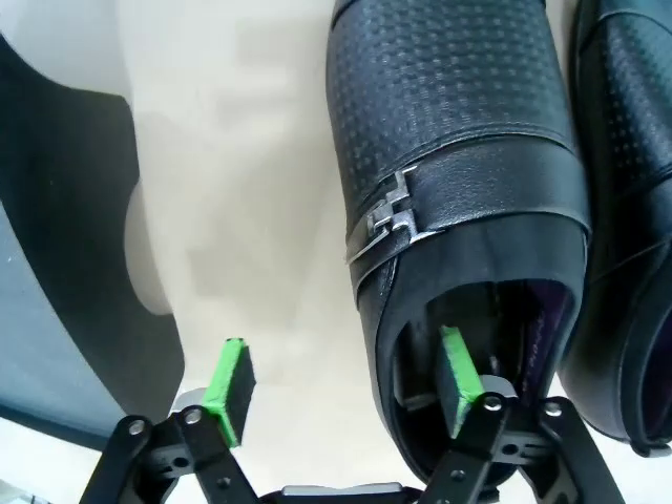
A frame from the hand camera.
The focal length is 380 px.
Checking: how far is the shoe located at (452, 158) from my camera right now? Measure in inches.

I'd estimate 3.9in.

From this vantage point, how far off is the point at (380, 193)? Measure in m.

Depth: 0.110m.

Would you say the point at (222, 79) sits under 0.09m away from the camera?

nope

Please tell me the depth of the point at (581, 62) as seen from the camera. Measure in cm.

I'd say 13.1cm.

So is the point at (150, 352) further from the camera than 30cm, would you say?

nope

